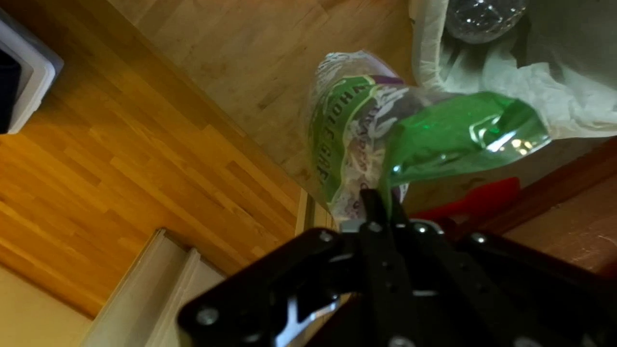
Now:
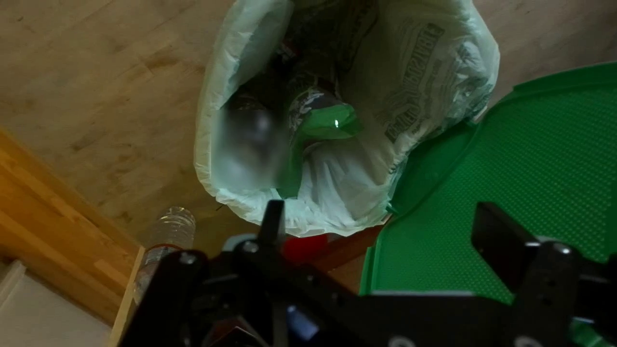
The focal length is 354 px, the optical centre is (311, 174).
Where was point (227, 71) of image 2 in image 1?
out of view
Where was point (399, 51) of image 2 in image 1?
out of view
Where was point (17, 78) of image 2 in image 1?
[213, 43]
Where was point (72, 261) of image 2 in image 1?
[234, 248]
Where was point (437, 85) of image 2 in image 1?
out of view
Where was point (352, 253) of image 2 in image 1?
[583, 184]
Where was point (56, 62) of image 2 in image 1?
[244, 21]
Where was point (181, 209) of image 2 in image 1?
hidden
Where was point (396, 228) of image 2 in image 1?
out of view
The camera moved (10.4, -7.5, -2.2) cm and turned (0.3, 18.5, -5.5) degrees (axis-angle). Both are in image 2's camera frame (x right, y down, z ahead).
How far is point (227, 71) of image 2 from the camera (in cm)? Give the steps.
Match in image 1: out of view, so can't triangulate
Depth by eye ≈ 28.1 cm
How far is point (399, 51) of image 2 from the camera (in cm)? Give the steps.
Match in image 1: out of view, so can't triangulate
Depth by eye ≈ 33.8 cm
